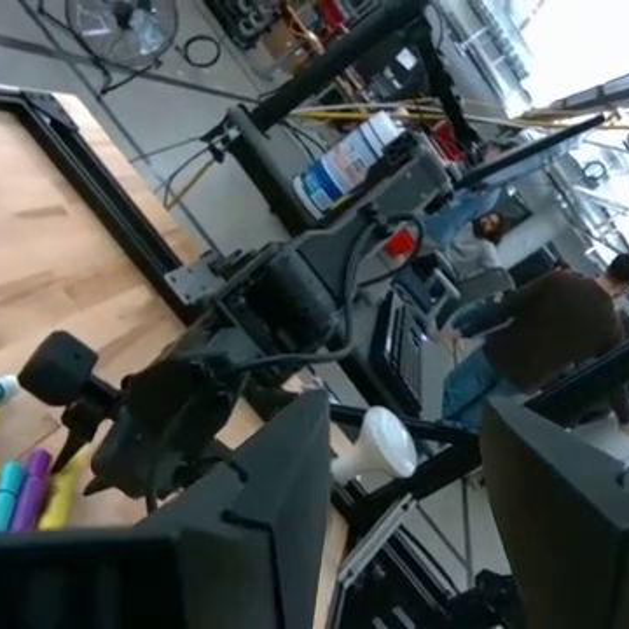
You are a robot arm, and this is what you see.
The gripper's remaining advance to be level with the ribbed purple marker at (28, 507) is 0.250 meters.
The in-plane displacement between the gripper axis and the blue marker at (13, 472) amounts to 0.275 meters left and 0.199 meters down.
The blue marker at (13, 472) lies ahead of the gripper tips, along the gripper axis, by 0.263 meters.
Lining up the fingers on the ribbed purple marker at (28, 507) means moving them 0.260 meters left and 0.221 meters down.
